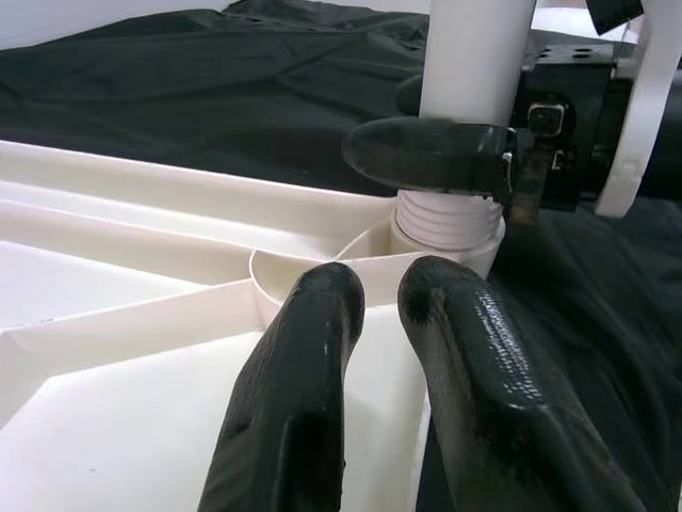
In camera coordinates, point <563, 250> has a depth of 244 mm.
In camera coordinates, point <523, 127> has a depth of 154 mm.
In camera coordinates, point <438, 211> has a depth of 174 mm.
